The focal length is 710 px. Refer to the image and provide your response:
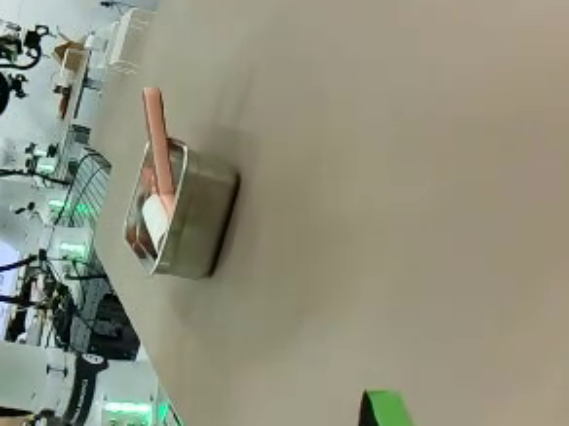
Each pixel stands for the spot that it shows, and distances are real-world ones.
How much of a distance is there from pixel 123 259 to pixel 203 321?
0.372m

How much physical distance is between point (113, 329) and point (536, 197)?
6.775ft

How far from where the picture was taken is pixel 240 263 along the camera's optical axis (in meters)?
0.595

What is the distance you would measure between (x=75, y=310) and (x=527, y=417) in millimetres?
2140

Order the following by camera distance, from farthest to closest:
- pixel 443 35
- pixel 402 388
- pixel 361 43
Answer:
pixel 361 43 > pixel 443 35 > pixel 402 388

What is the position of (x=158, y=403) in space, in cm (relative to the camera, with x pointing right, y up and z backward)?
(-19.9, -31.1, -110.1)

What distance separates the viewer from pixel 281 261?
52.6 centimetres

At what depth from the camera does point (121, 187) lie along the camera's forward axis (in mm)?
1120

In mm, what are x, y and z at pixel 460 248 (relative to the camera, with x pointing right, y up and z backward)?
(89, -17, -347)

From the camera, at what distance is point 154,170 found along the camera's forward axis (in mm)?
691

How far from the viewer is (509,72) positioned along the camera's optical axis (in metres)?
0.344

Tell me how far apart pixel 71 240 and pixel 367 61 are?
1904 millimetres

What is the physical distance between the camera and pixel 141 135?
110.4cm

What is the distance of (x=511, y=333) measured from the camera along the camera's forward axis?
301mm

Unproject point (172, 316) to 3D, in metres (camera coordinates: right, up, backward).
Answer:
(-0.116, -0.109, -0.726)

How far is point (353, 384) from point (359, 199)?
0.387ft

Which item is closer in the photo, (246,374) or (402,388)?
(402,388)

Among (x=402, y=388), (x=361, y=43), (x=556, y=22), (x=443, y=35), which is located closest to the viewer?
(x=556, y=22)

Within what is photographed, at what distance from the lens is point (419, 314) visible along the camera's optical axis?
36.5 cm

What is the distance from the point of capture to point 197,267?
2.086 feet

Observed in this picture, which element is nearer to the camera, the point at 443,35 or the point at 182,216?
the point at 443,35

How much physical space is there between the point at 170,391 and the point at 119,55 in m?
1.809

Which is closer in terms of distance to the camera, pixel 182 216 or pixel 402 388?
pixel 402 388
